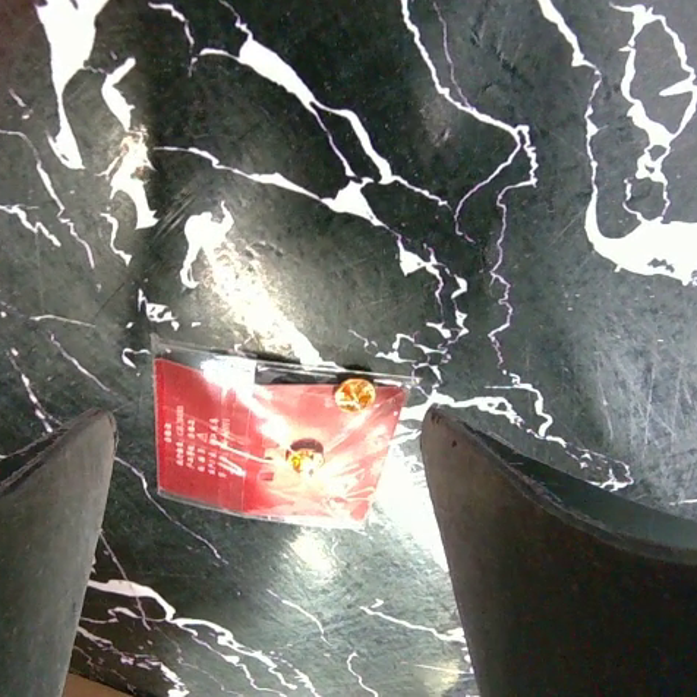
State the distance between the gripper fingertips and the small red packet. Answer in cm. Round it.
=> 2 cm
